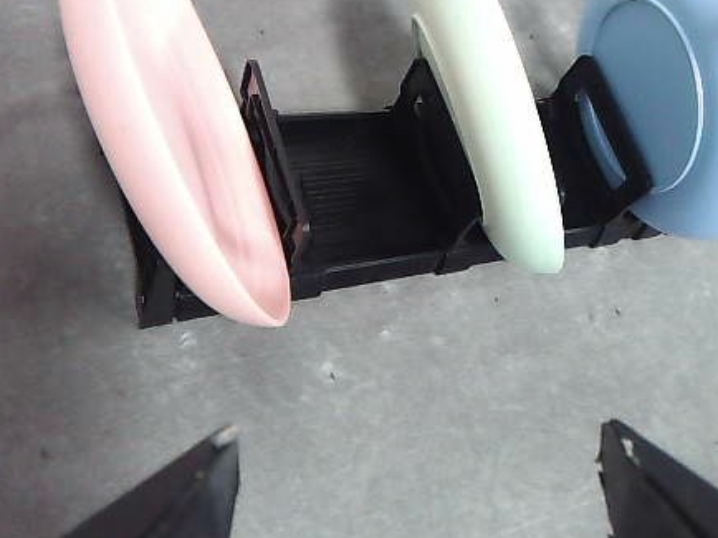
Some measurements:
**Question:** The black rack at pixel (373, 192) is the target. Which way does the pink plate at pixel (219, 192) have to move in the image to reach it, right or left?
**Answer:** right

**Question:** To head to the blue plate at pixel (703, 91), should the black rack at pixel (373, 192) move down or up in the image?
**Answer:** up

**Question:** The blue plate at pixel (703, 91): move left or right to align with the gripper?
**Answer:** left

**Question:** Would the gripper fingertips overshoot the black rack at pixel (373, 192) given a forward move of 90 centimetres? True or false?
**Answer:** true

**Question:** The pink plate at pixel (219, 192) won't move. To reach it, does the blue plate at pixel (703, 91) go up or down in the image?
**Answer:** down

